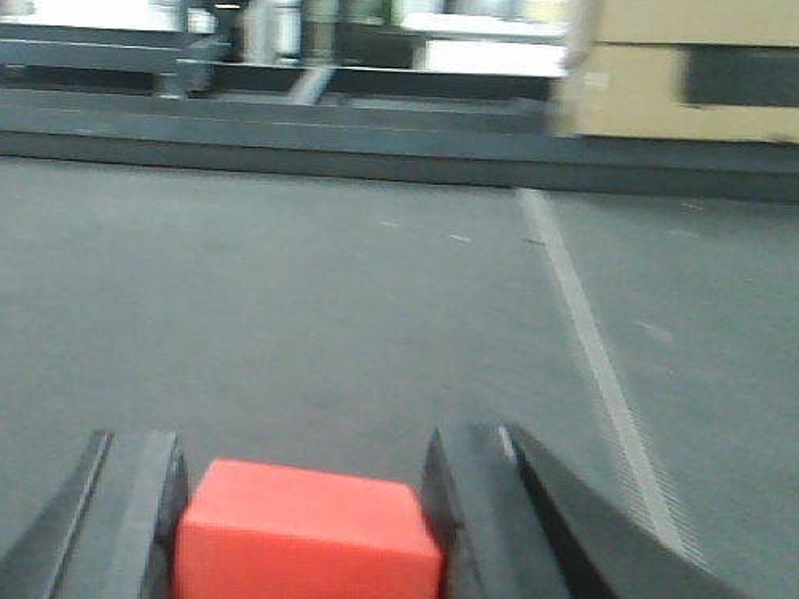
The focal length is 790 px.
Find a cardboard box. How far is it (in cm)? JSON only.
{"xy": [624, 93], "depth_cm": 99.9}
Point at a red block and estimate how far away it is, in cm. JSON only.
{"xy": [308, 571], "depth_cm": 9.3}
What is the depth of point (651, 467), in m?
0.554
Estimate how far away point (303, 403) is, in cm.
62.1
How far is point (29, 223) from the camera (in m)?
0.954
